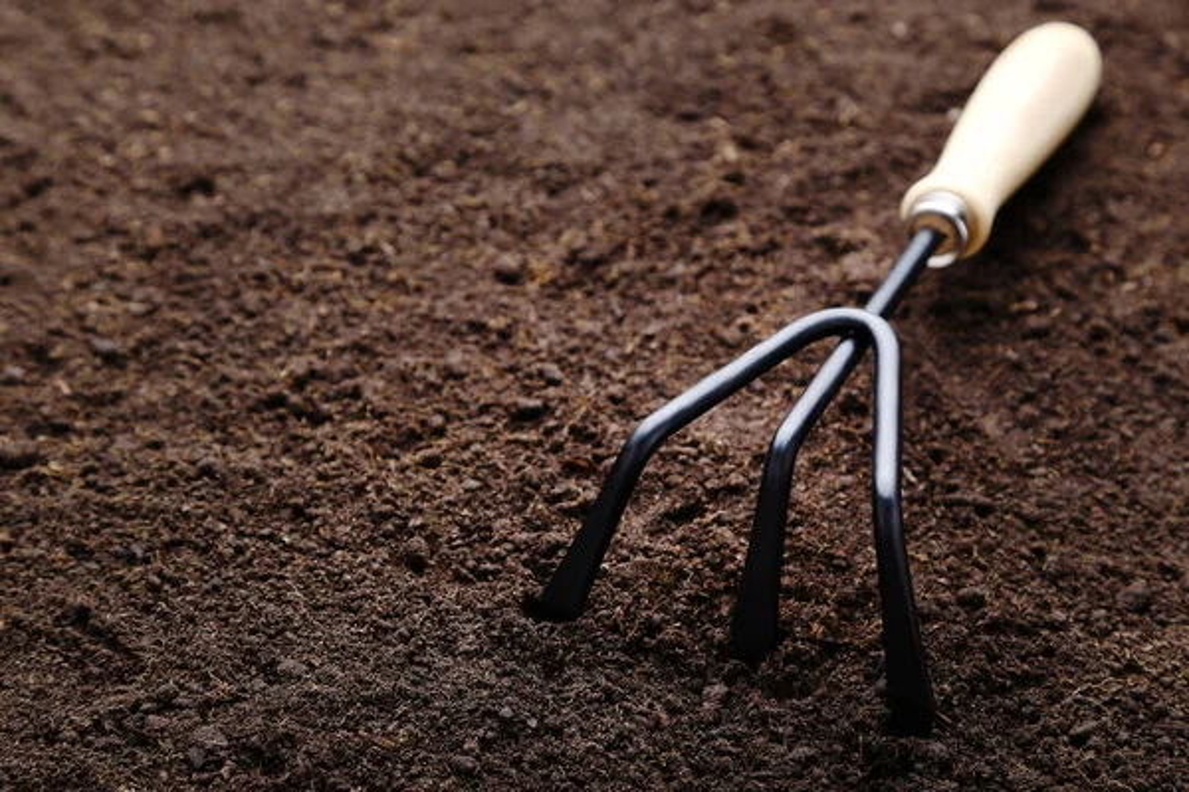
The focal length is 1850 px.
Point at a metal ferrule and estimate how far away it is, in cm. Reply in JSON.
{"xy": [944, 222], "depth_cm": 52.4}
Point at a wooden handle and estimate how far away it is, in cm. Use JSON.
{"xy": [1009, 127], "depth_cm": 54.4}
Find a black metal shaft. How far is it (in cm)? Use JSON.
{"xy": [886, 527], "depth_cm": 42.7}
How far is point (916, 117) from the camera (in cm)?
61.3
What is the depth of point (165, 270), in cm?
55.9
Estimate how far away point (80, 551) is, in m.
0.484
